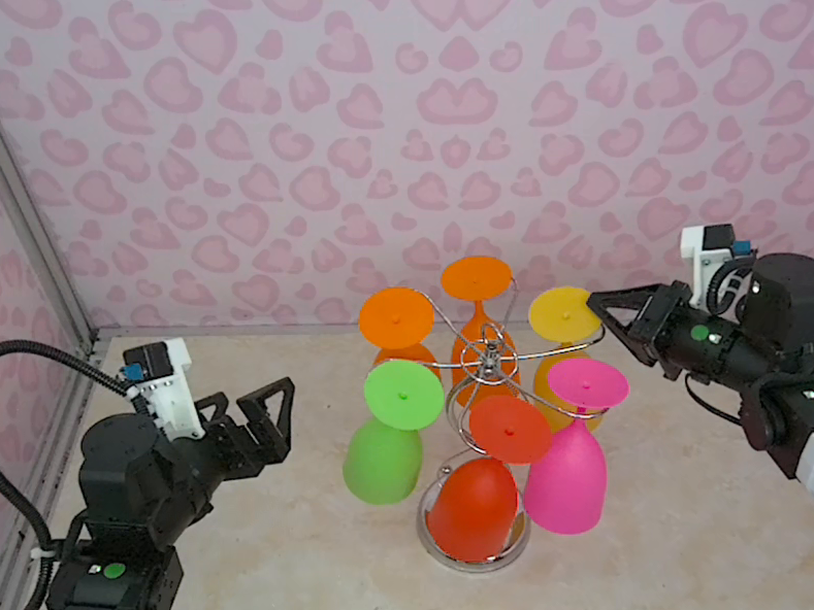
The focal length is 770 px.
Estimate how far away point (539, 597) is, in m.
0.947
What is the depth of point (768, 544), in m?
0.991
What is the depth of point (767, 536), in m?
0.996
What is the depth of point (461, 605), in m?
0.938
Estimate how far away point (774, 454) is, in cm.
62.9
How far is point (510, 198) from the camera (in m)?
1.090
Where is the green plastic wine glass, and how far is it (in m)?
(402, 398), 0.713 m
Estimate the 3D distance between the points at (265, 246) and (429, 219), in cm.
24.6
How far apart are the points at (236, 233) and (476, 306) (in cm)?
44.9
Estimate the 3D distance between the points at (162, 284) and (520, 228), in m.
0.557
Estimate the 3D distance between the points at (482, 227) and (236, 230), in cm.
35.6
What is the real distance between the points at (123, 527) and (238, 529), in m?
0.424
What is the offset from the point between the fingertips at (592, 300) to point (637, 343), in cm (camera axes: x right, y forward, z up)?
2.2, -8.0, -4.9
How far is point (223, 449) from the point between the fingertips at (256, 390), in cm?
10.3
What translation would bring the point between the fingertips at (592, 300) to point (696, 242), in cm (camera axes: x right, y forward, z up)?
8.8, -4.9, 4.9
